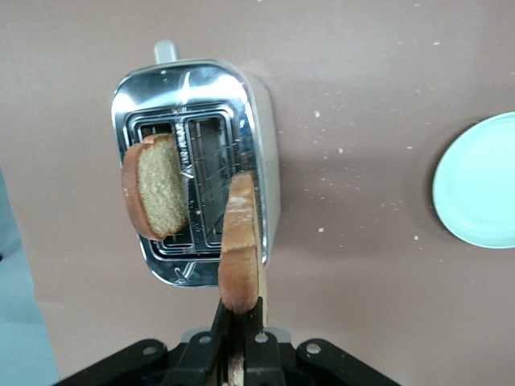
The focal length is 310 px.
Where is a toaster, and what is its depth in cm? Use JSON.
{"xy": [215, 108], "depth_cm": 30.1}
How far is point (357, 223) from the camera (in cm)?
50.3
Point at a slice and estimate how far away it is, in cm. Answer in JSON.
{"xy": [156, 203], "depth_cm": 31.3}
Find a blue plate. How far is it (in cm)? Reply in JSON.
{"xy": [475, 176], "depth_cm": 45.0}
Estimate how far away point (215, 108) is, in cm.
30.1
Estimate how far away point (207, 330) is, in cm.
12.3
